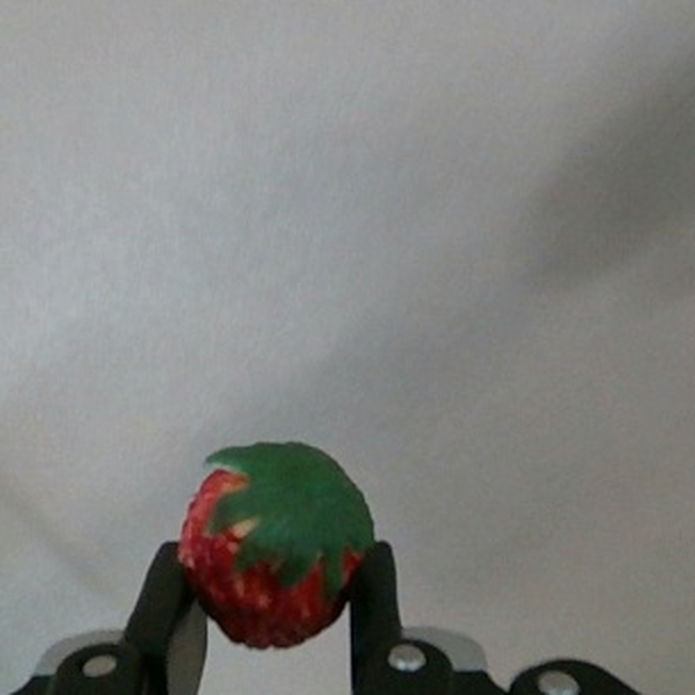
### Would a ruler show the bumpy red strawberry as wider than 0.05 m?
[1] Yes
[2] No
[2]

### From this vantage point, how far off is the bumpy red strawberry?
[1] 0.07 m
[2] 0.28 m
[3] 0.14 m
[3]

